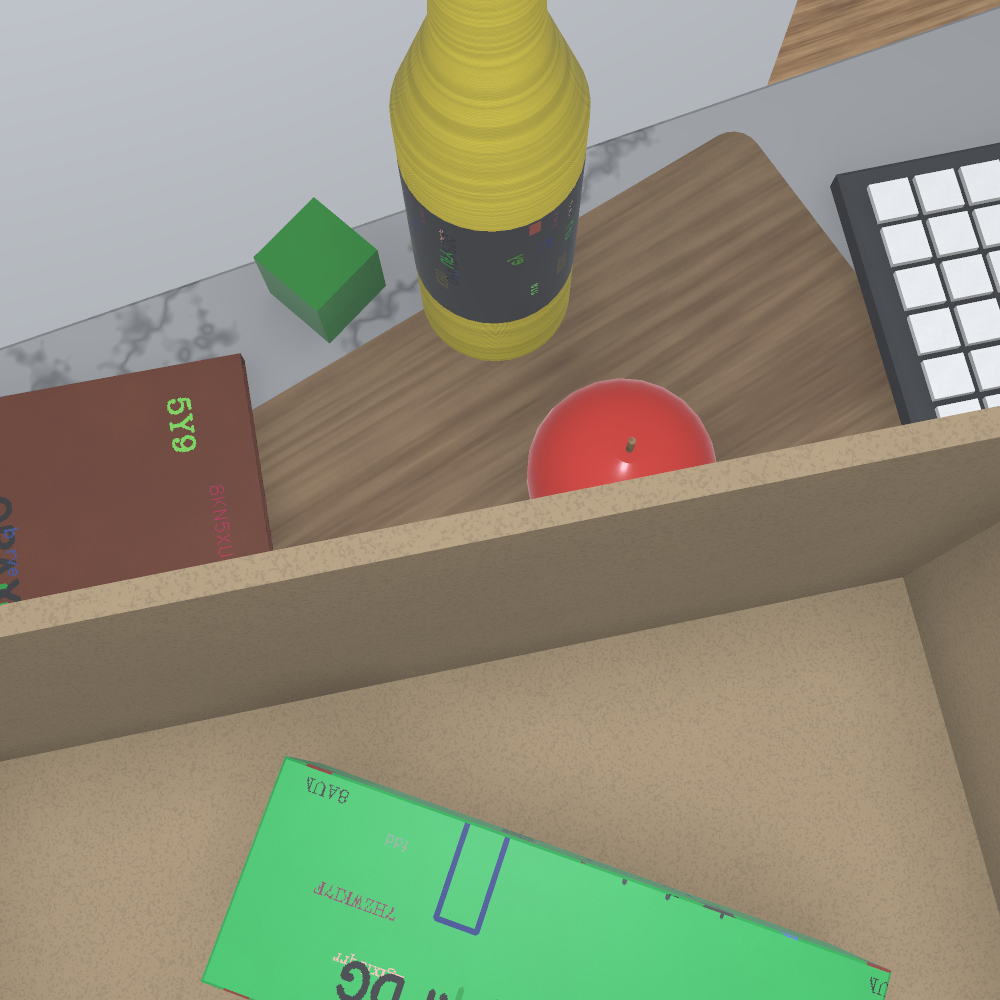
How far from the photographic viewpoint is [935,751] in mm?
452

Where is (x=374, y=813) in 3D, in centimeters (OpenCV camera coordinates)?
(-3.8, 9.6, 37.6)

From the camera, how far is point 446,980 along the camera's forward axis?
0.364 m

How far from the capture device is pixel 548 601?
1.138ft

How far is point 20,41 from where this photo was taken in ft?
2.367

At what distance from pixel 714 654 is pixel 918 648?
0.076 meters

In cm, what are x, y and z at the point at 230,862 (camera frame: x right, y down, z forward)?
(-9.7, 13.1, 44.4)

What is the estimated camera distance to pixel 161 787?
0.451 m

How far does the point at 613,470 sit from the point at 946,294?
0.551ft

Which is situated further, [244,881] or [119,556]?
[119,556]

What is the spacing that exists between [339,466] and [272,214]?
0.583 meters

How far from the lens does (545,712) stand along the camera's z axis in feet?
1.497

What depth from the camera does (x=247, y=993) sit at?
14.33 inches

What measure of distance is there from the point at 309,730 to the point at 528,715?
81 millimetres

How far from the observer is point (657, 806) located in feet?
1.469

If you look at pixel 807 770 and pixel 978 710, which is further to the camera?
pixel 807 770

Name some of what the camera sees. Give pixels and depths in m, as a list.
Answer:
- cube (321,269): 0.467 m

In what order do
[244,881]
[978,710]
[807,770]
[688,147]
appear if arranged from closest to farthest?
[244,881] < [978,710] < [807,770] < [688,147]
